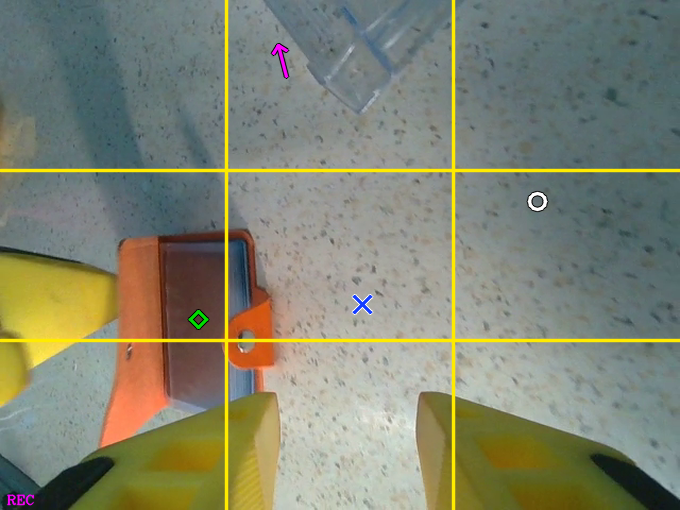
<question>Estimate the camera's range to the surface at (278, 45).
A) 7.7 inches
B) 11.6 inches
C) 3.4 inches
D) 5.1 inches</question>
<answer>A</answer>
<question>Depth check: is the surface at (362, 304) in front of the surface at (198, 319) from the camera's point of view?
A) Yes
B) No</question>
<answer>A</answer>
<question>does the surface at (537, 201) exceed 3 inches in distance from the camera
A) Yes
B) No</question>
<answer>A</answer>
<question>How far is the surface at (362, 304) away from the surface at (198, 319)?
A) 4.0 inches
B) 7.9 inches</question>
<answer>A</answer>
